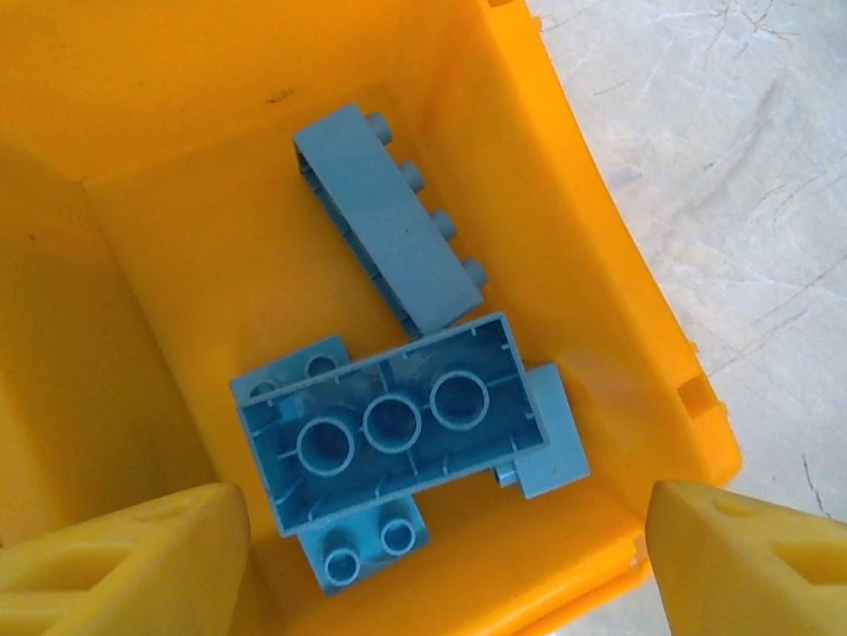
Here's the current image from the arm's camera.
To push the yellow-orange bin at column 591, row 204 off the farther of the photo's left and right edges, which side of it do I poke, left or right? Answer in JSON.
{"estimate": "right"}
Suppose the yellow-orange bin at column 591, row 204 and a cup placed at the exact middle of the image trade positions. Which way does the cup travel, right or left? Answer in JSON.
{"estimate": "right"}
